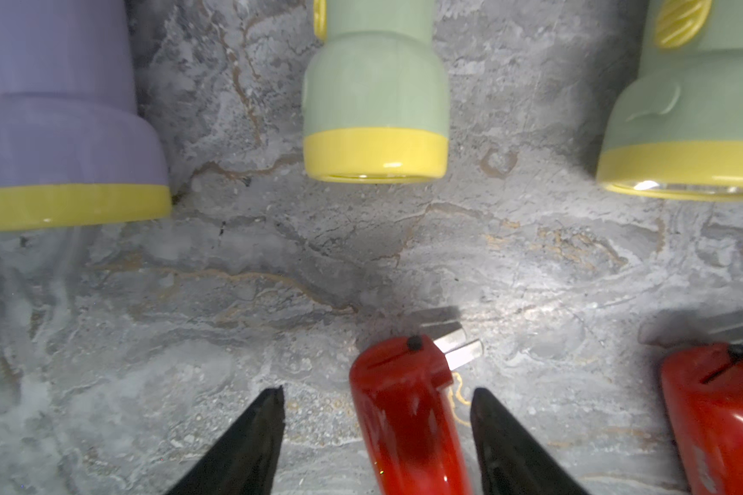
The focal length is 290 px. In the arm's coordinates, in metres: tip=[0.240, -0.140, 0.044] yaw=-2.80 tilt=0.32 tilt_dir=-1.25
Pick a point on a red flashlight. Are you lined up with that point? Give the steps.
Red flashlight: pixel (410, 424)
Going straight down, the gripper lands at: (376, 395)
Gap right in the image ≈ 0.011 m
Gap up in the image ≈ -0.007 m
Image right, in the arm's axes = (cos(yaw), sin(yaw)) = (cos(-2.80), sin(-2.80)) = (-0.942, -0.335)
Image up, in the arm's axes = (-sin(yaw), cos(yaw)) = (0.335, -0.942)
Move = gap right × image right + gap up × image up = 0.011 × (-0.942, -0.335) + (-0.007) × (0.335, -0.942) = (-0.013, 0.003) m
Goal = tip + move = (0.240, -0.140) + (-0.013, 0.003) = (0.227, -0.137) m
Length of the move = √((-0.013)² + 0.003²) = 0.013 m
Lined up (within 0.02 m)? 0.013 < 0.02, so yes
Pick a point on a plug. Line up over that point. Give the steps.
Plug: pixel (453, 345)
Going straight down, the gripper lands at: (376, 395)
Gap right in the image ≈ 0.035 m
Gap up in the image ≈ 0.001 m
Image right, in the arm's axes = (cos(yaw), sin(yaw)) = (cos(-2.80), sin(-2.80)) = (-0.942, -0.335)
Image up, in the arm's axes = (-sin(yaw), cos(yaw)) = (0.335, -0.942)
Move = gap right × image right + gap up × image up = 0.035 × (-0.942, -0.335) + 0.001 × (0.335, -0.942) = (-0.033, -0.013) m
Goal = tip + move = (0.240, -0.140) + (-0.033, -0.013) = (0.207, -0.153) m
Length of the move = √((-0.033)² + (-0.013)²) = 0.035 m
Already lined up (within 0.02 m)? 0.035 ≥ 0.02, so no
